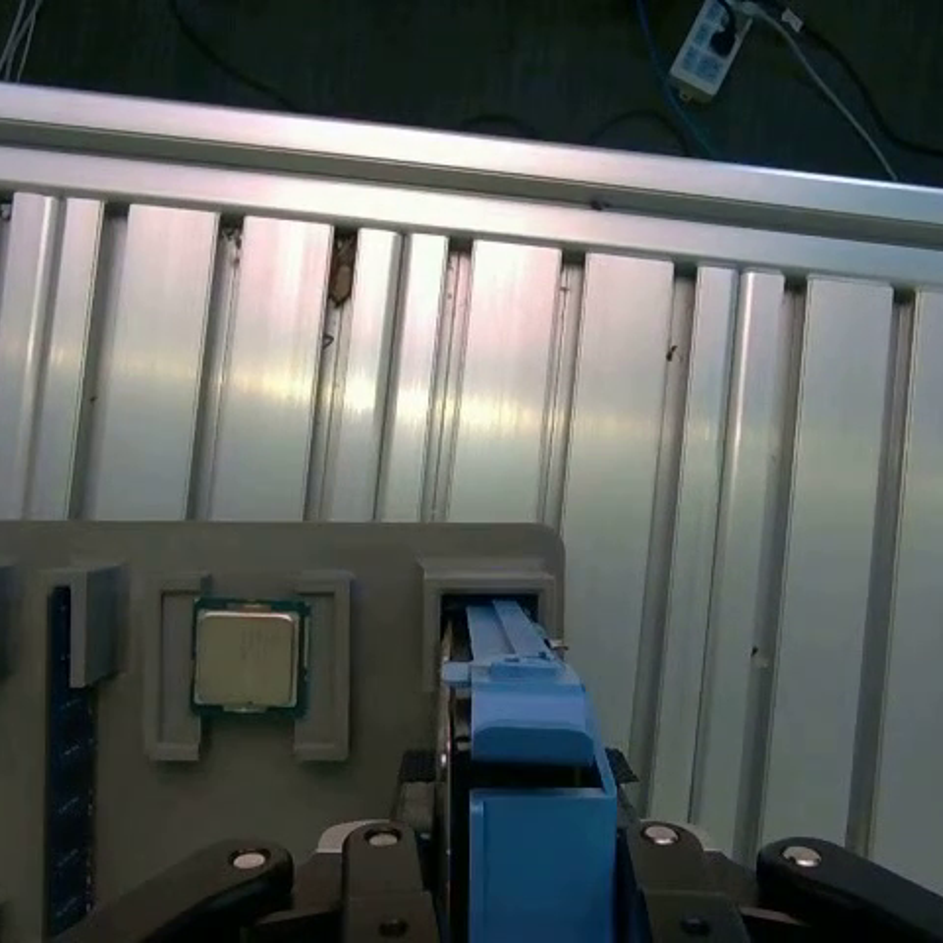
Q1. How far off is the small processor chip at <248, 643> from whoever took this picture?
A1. 24.5 centimeters

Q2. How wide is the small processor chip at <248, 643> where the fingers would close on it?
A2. 3.4 centimeters

